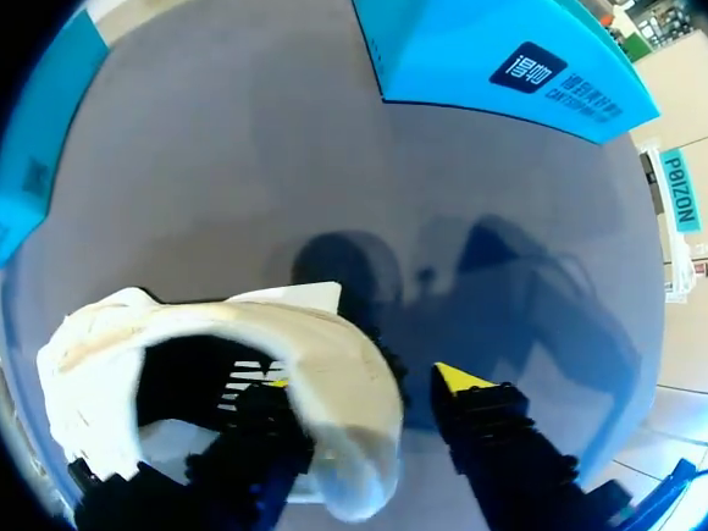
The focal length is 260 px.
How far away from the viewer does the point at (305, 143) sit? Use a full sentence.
In camera coordinates, the point at (305, 143) has a depth of 0.168 m.
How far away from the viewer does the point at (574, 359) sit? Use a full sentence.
In camera coordinates, the point at (574, 359) has a depth of 0.187 m.
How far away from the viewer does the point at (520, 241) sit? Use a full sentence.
In camera coordinates, the point at (520, 241) has a depth of 0.186 m.
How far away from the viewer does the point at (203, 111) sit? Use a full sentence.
In camera coordinates, the point at (203, 111) has a depth of 0.159 m.
